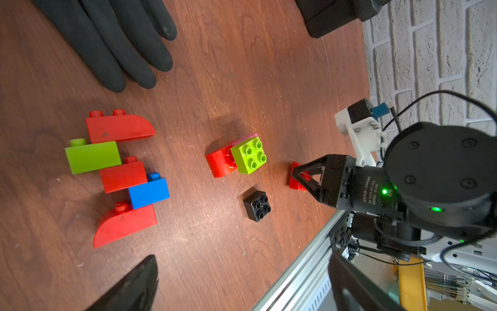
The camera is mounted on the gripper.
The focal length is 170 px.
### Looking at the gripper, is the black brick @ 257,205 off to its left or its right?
right

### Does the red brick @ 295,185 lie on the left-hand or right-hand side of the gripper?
right

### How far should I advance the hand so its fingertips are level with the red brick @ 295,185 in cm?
21

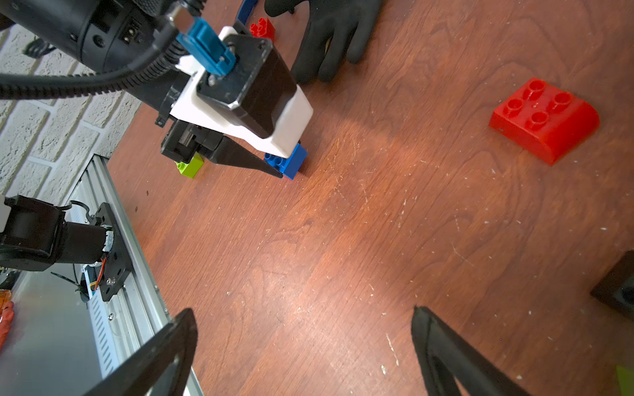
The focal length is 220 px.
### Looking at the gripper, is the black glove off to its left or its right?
right

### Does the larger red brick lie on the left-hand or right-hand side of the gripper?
right

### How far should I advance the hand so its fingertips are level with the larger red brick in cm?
9

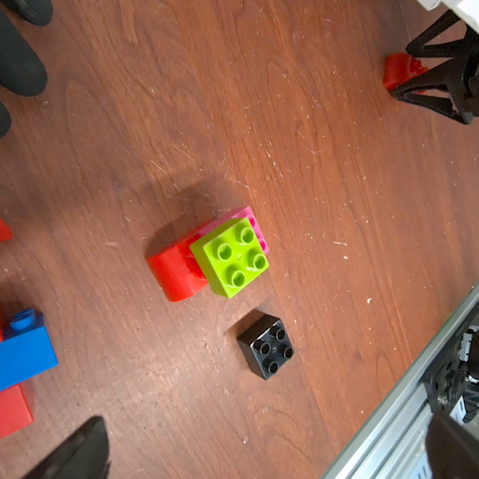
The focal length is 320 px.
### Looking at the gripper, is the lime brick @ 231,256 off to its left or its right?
left

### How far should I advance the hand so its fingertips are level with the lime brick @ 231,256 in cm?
9

